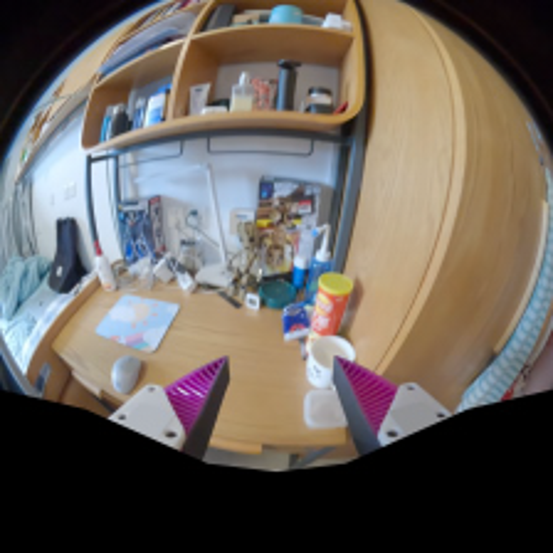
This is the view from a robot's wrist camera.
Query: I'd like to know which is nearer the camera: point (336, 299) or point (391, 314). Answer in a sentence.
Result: That's point (391, 314).
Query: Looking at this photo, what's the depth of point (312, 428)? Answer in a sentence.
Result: I'd say 34.9 cm.
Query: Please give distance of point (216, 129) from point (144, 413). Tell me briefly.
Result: About 63.0 cm apart.
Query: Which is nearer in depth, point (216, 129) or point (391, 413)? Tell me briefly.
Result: Point (391, 413), I think.
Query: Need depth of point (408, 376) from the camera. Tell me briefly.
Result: About 29.7 cm from the camera.
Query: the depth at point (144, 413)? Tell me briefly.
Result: Estimated at 6.7 cm.
